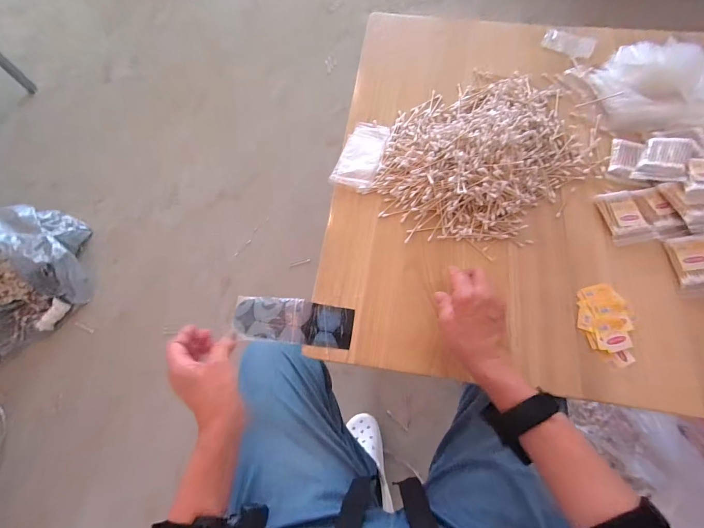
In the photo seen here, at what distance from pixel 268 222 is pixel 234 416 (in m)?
0.842

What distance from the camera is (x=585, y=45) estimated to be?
2.173ft

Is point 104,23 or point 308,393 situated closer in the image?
point 308,393

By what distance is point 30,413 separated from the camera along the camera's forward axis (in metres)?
0.899

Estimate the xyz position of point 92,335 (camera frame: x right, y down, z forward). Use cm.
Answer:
(-79.5, 21.8, 96.9)

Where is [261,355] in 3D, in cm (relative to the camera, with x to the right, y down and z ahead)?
(-14.3, 14.5, 50.1)

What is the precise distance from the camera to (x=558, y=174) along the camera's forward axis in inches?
21.37

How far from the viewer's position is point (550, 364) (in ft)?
1.439

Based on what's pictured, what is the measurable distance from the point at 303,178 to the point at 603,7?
1.695m

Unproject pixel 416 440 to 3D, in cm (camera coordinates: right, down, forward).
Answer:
(17.1, 46.8, 83.7)

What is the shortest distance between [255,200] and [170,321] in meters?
0.487

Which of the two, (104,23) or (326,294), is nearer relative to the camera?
(326,294)

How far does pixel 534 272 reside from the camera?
0.487 metres

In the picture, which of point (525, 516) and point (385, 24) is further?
point (385, 24)

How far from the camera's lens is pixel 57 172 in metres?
1.247

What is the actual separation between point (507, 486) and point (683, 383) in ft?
0.965

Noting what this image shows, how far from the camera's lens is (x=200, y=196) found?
3.677 feet

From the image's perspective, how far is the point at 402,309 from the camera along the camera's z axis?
1.559 ft

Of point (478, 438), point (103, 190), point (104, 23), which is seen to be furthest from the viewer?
point (104, 23)

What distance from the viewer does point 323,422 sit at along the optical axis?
0.478 metres

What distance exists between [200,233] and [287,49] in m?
0.936

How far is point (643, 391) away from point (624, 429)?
0.404 metres

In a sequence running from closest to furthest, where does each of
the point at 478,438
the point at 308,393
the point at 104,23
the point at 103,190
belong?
the point at 478,438, the point at 308,393, the point at 103,190, the point at 104,23
